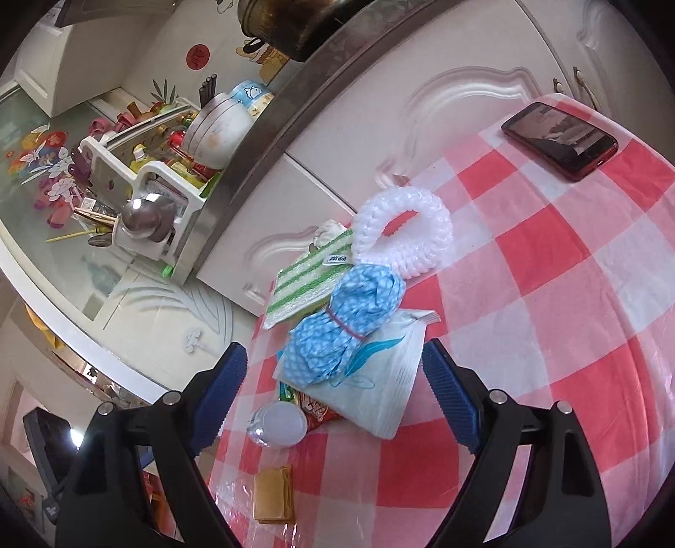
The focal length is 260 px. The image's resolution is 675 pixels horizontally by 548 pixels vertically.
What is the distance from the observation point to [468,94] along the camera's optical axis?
0.235 metres

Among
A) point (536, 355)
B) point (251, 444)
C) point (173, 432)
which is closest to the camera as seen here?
point (173, 432)

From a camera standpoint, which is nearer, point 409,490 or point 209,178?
point 409,490

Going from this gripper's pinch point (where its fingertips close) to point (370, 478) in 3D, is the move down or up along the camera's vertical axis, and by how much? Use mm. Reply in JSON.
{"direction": "down", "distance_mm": 100}

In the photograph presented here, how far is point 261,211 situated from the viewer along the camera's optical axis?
1.374ft

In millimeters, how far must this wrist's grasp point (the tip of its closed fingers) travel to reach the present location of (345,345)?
33

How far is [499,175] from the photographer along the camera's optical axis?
19.0 cm

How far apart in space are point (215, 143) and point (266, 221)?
0.163m

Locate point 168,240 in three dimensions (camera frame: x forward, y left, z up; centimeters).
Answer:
(47.6, 36.0, 7.4)

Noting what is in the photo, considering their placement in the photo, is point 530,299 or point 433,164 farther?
point 433,164

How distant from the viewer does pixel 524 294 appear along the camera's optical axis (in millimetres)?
127

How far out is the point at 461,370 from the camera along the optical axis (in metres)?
0.086

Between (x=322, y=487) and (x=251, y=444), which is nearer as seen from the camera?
(x=322, y=487)

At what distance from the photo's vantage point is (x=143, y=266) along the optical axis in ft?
1.821

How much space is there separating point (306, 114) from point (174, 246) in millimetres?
411

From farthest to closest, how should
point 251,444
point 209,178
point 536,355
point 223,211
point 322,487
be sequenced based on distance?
point 209,178, point 223,211, point 251,444, point 322,487, point 536,355

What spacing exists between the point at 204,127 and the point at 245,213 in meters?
0.170

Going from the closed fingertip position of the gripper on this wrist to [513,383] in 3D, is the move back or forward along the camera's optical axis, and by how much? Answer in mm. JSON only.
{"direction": "back", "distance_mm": 24}

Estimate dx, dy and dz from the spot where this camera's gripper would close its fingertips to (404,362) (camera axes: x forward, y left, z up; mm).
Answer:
(24, -44, -19)

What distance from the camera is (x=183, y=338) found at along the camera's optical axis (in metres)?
0.573

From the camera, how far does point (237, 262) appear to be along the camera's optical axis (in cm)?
51.9

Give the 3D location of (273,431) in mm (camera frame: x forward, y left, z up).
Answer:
(164, 45, -118)

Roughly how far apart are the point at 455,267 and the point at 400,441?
133 mm

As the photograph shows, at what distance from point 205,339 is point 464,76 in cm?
77.0

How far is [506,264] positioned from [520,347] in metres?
0.061

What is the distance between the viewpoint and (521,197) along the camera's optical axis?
16.1 centimetres

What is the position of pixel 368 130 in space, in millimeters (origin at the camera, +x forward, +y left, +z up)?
(300, -45, 191)
